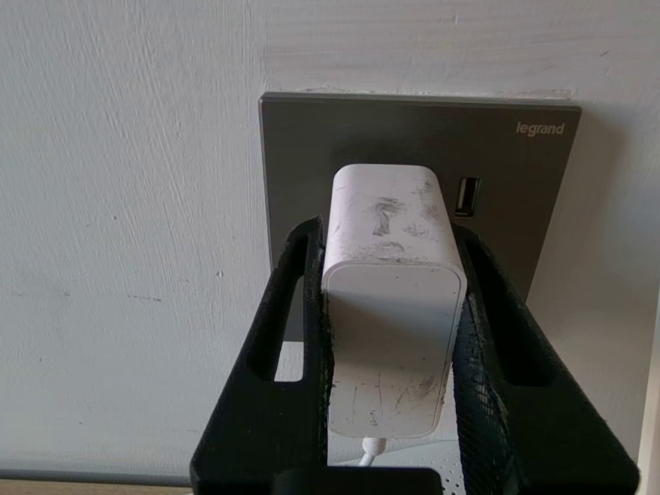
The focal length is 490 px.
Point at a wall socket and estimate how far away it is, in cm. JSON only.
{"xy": [514, 161], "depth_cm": 14.0}
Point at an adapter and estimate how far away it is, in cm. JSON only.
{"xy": [393, 296], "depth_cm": 10.3}
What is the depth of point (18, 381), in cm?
21.3
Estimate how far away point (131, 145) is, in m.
0.152
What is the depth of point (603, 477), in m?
0.065
